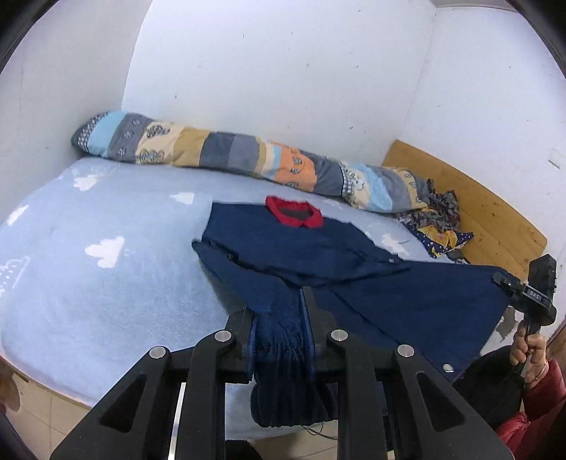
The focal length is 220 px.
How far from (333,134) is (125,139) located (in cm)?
123.0

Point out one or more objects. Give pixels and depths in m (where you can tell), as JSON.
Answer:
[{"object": "navy jacket", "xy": [318, 247]}, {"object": "red collar", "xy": [295, 212]}, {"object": "light blue bed", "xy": [88, 283]}, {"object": "wooden headboard", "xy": [477, 209]}, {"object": "rolled patchwork quilt", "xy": [230, 155], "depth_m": 0.772}]

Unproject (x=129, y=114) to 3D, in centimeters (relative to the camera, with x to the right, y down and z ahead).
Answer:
(-64.8, -52.0, 65.2)

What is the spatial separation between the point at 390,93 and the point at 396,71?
0.664 feet

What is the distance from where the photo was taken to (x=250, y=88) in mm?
1046

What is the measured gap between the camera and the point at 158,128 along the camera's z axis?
69.4cm

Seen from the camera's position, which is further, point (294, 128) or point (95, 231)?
point (294, 128)

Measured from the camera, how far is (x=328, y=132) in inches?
51.68

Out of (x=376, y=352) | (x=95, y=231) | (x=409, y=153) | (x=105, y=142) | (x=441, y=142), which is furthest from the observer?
(x=409, y=153)

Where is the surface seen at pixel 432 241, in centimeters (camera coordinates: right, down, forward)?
(67.6, 2.0, 80.2)

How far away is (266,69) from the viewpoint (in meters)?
0.990

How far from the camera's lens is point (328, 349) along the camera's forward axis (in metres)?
0.075

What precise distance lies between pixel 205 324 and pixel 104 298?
175 mm

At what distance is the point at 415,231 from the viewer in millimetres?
890

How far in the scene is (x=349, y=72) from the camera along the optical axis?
1060mm

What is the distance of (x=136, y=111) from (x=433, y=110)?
197.0 cm

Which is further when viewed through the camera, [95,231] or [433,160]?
[433,160]

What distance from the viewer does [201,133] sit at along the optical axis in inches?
30.10
